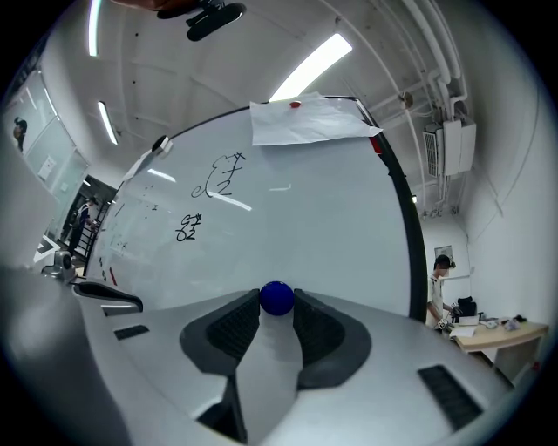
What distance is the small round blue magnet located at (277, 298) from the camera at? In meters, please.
0.109
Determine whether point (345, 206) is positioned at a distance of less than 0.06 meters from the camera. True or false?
false
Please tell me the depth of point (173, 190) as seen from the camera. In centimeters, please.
22.5
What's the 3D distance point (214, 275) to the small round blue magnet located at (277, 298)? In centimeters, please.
7.1
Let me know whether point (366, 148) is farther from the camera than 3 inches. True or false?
true
